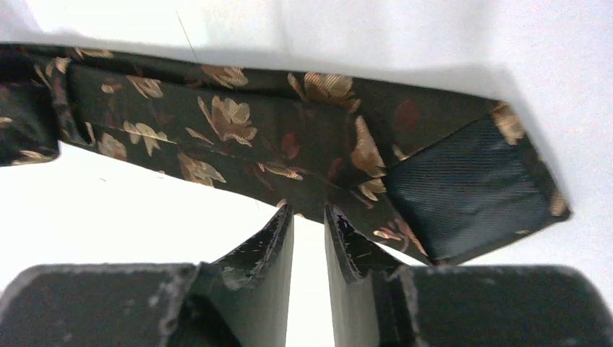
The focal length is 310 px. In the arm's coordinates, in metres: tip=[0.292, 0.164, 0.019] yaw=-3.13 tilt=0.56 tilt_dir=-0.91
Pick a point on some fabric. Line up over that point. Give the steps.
Fabric: pixel (416, 155)
Spot straight below the gripper: (313, 203)
Error right in the picture ≈ 0.045 m
Error up in the picture ≈ 0.031 m
Picture right, in the arm's axes = (cos(yaw), sin(yaw)) = (cos(-3.13), sin(-3.13)) = (-1.000, -0.012)
Picture up, in the arm's axes = (-sin(yaw), cos(yaw)) = (0.012, -1.000)
Move = error right · picture right + error up · picture up = 0.045 · (-1.000, -0.012) + 0.031 · (0.012, -1.000) = (-0.045, -0.032) m
Target = tip + move = (0.292, 0.164) + (-0.045, -0.032) = (0.247, 0.132) m
Length of the move = √((-0.045)² + (-0.032)²) = 0.055 m
Already lined up (within 0.02 m)? 0.055 ≥ 0.02, so no
